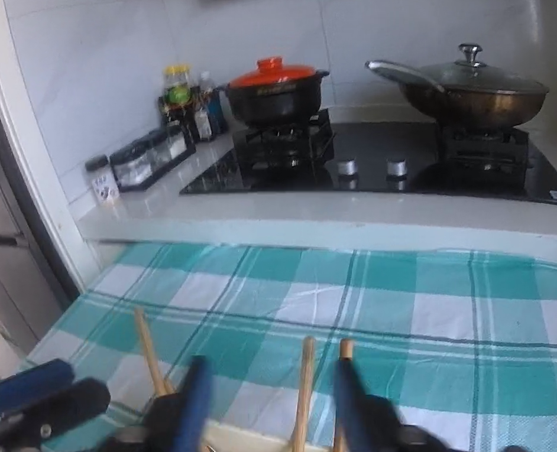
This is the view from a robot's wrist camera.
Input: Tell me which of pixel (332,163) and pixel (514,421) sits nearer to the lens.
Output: Pixel (514,421), it seems.
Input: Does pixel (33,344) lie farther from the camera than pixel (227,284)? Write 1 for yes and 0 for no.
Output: 1
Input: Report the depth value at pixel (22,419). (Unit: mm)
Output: Around 103 millimeters.
